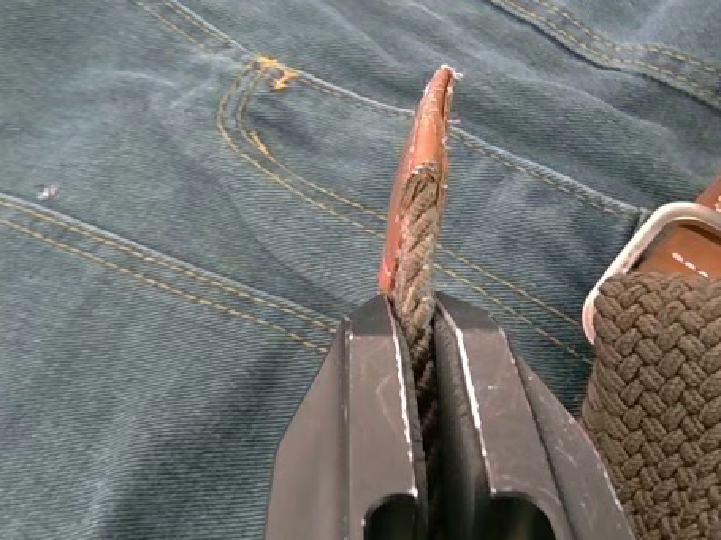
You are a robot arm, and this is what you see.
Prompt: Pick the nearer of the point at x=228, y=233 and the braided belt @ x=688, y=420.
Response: the braided belt @ x=688, y=420

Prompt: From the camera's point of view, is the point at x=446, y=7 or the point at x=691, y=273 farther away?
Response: the point at x=446, y=7

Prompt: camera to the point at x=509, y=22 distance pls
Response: approximately 20.5 cm

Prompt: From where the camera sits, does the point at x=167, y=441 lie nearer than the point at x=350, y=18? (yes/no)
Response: yes

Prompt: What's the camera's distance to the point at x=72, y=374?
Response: approximately 15.9 cm

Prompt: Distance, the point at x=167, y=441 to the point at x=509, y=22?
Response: approximately 16.5 cm

